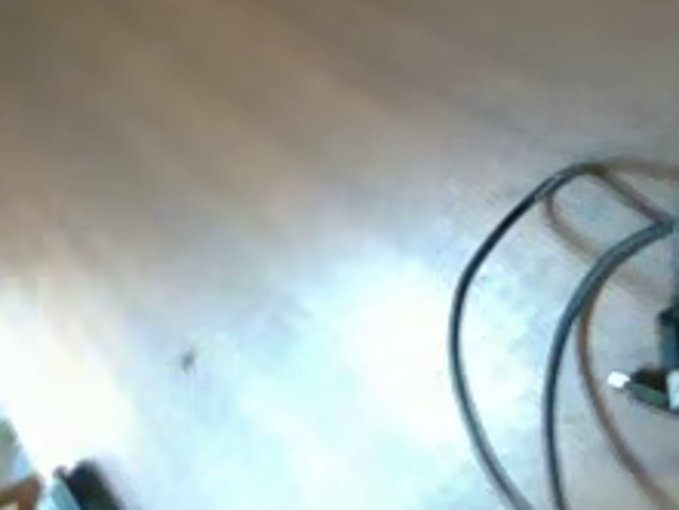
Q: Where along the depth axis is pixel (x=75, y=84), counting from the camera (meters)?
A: It's roughly 0.617 m from the lens.
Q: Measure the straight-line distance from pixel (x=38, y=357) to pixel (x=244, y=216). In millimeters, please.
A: My estimate is 288 mm.
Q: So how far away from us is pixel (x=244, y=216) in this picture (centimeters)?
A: 47.5 cm from the camera.
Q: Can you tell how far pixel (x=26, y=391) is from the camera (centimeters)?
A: About 72.2 cm from the camera.
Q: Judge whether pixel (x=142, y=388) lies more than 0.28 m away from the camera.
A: yes
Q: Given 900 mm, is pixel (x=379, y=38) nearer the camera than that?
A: yes
